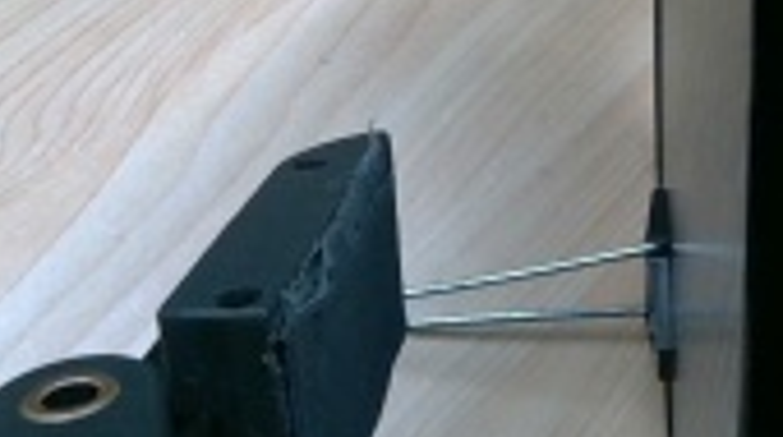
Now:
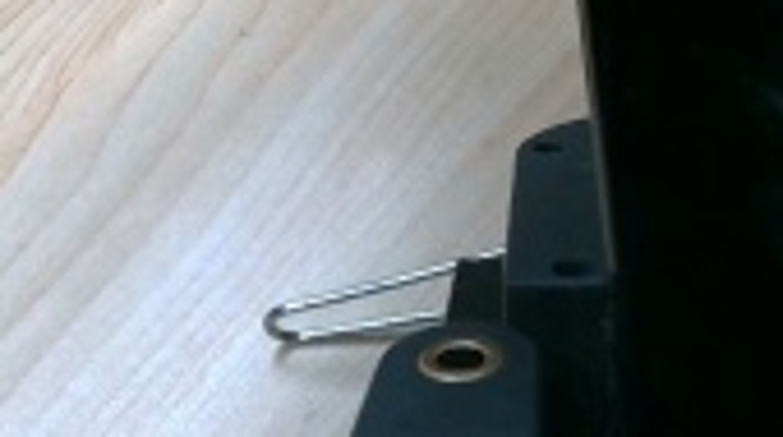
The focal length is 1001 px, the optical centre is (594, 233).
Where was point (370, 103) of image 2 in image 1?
[437, 129]
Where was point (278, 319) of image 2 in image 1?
hidden
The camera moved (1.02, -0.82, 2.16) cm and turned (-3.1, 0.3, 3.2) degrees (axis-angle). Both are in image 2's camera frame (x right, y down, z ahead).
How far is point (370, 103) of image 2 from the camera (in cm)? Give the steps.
Match in image 1: (437, 129)
Lens distortion: small
Corrected for the turn = (437, 129) rotated by (3.1, -0.3, -3.2) degrees = (423, 83)
Disparity in x = 423 - 370 = 53 px
Pixels from centre = 423 - 594 = -171 px
Depth = (focal length * move right - pixels from centre * move ahead) / disparity = (1001 * 1.02 - (-171) * 2.16) / 53 = (1021.02 - (-369.36)) / 53 = 1390.38 / 53 = 26.2 cm
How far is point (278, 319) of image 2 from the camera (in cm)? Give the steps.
Match in image 1: hidden, so can't triangulate
Depth by eye ≈ 21.6 cm
